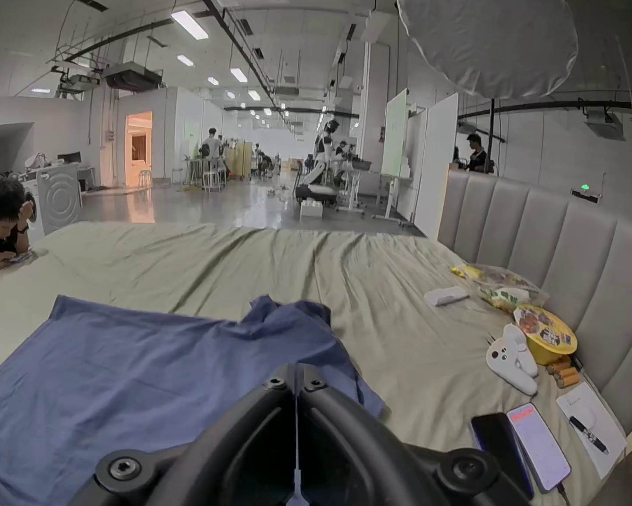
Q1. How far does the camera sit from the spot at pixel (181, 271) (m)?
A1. Approx. 0.590 meters

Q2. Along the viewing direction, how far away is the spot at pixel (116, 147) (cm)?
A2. Approx. 533.1 centimeters

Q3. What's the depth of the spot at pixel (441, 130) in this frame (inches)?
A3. Approx. 98.1 inches

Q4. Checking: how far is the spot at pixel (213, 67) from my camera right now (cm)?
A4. Approx. 562.6 centimeters

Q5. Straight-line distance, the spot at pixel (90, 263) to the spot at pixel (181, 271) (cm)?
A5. Approx. 33.3 centimeters

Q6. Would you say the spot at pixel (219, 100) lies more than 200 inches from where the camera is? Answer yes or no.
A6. Yes

